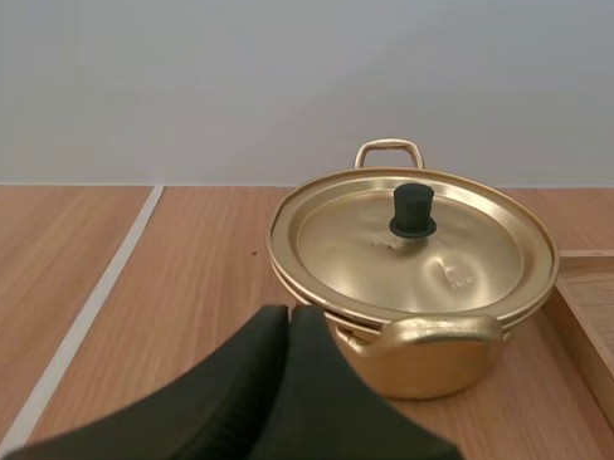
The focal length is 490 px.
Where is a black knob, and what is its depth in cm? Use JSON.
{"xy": [412, 210], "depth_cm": 27.6}
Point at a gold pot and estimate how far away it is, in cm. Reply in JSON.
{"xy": [437, 363], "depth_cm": 22.4}
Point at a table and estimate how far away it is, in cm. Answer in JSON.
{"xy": [34, 282], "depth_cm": 34.9}
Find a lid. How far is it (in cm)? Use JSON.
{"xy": [349, 244], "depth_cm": 27.8}
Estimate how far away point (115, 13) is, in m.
0.403
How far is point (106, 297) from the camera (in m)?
0.337
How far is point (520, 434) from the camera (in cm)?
25.6
